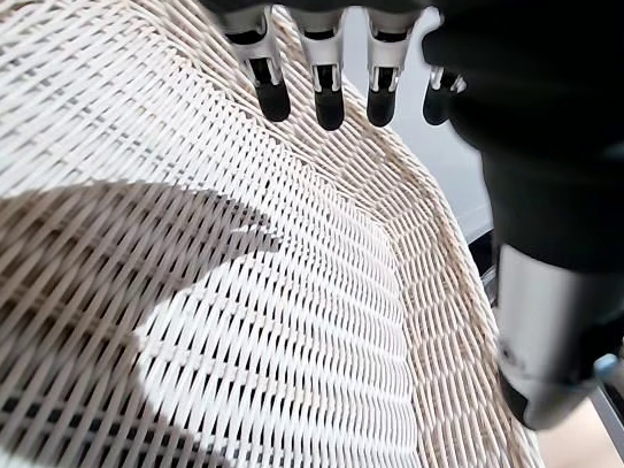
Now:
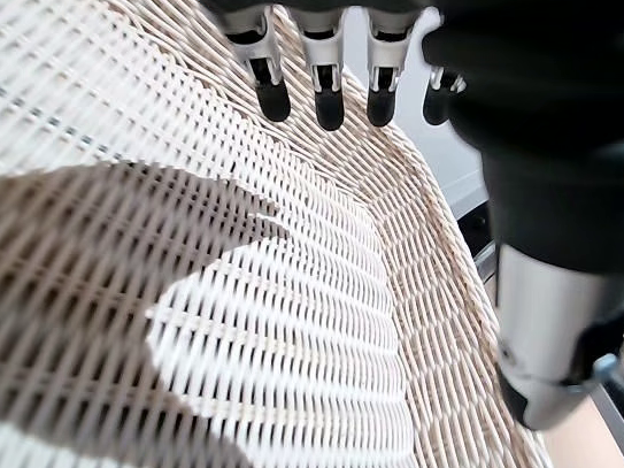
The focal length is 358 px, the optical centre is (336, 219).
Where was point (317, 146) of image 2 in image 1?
[340, 168]
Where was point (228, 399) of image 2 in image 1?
[254, 374]
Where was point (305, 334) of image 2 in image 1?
[321, 330]
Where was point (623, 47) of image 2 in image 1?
on the gripper
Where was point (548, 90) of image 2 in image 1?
on the gripper
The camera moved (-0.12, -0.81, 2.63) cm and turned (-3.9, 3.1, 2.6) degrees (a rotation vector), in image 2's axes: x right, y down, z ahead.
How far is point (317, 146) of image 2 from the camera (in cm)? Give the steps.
Same point in image 1: (340, 168)
Lens distortion: small
Without the rotation = (340, 168) rotated by (3.9, -3.1, -2.6) degrees = (318, 143)
Parallax in y = 143 − 146 = -3 px, too small to triangulate
Depth ≈ 27.0 cm
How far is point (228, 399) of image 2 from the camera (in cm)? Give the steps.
Same point in image 1: (254, 374)
Lens distortion: small
Without the rotation = (254, 374) rotated by (3.9, -3.1, -2.6) degrees = (242, 352)
Parallax in y = 352 − 399 = -47 px
Pixels from centre = 352 − 219 = 133 px
Depth = (focal length × move down − pixels from centre × move ahead) / parallax = (358 × (-0.81) − 133 × 2.63) / (-47) = (-289.98 − 349.79) / (-47) = -639.77 / (-47) = 13.6 cm
